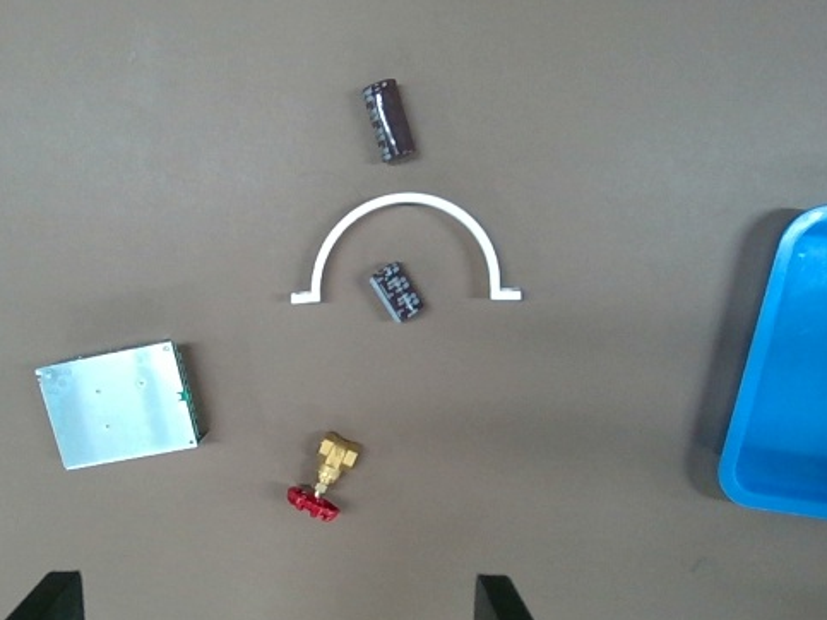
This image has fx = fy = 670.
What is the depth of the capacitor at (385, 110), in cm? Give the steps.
Real size ≈ 6.4 cm
Opposite edges: (377, 83), (401, 160)
Size in the image = sqrt((401 - 377)^2 + (160 - 83)^2) = 81 px
Distance from the camera = focal length * real size / size in the image = 670 * 6.4 / 81 = 52.9 cm
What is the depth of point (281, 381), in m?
0.62
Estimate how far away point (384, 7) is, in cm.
54.7
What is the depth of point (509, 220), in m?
0.58
